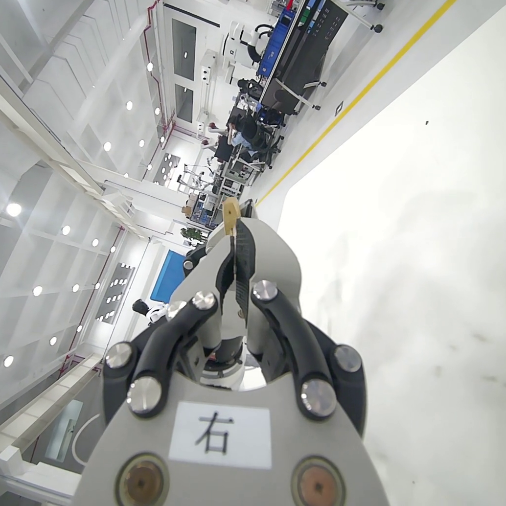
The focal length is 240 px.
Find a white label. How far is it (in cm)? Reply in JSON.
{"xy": [209, 433], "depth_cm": 5.3}
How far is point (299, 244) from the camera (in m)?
0.477
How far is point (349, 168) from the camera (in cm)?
37.8
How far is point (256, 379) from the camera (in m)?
0.489
